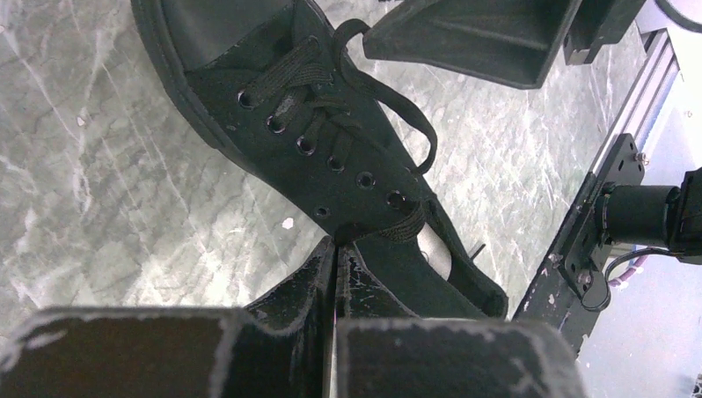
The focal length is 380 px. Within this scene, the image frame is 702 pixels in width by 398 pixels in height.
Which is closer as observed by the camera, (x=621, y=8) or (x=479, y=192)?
(x=621, y=8)

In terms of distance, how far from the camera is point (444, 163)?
0.946ft

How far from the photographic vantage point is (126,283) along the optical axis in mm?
179

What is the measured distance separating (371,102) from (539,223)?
0.238 metres

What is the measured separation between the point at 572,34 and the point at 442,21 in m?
0.053

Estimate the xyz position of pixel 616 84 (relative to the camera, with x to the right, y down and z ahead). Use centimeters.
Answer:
(31.1, -13.5, 43.8)

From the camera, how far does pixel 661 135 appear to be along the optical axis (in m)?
0.503

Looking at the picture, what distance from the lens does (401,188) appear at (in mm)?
180

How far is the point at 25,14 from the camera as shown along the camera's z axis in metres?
0.156

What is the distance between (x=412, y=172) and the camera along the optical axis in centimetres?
19.2

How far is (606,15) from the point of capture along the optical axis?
0.137 metres

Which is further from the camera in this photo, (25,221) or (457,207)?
(457,207)

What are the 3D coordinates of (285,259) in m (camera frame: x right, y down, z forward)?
(-0.038, 0.035, 0.221)

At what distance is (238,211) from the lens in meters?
0.206

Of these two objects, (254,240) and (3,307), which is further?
(254,240)

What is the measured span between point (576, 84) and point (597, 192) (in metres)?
0.116

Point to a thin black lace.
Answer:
[403, 225]

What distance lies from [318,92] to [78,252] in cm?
12.9
